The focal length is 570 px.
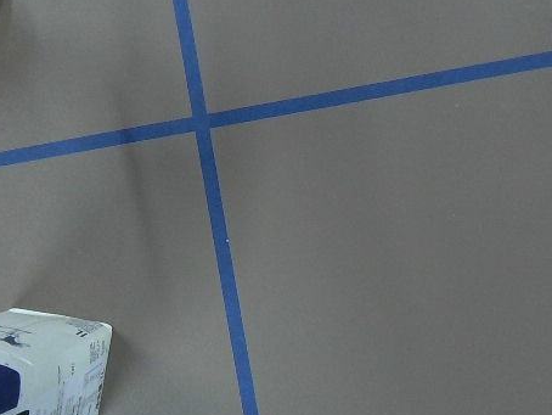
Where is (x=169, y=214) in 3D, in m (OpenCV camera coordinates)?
(-0.072, 0.005, 0.392)

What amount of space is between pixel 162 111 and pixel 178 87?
0.77 inches

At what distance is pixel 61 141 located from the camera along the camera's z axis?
400mm

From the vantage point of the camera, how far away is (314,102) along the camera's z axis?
38.2 centimetres

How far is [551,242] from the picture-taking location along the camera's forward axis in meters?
0.36

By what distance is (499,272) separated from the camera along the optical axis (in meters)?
0.37

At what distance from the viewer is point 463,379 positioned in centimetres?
36.9

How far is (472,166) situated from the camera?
1.213 feet

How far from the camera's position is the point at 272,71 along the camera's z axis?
1.264ft

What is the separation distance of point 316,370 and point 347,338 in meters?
0.03

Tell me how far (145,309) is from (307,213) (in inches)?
5.06

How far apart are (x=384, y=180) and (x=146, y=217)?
16.4 cm

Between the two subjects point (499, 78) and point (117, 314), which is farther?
point (117, 314)

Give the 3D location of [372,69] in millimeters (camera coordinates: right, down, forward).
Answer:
(65, -92, 378)

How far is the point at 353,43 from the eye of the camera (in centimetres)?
37.9

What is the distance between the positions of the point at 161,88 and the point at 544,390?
1.077 feet

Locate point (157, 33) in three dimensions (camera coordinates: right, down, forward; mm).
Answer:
(-80, -118, 394)

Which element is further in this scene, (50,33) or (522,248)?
(50,33)

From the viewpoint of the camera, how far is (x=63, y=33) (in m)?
0.40

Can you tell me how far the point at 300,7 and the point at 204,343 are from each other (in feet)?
0.78
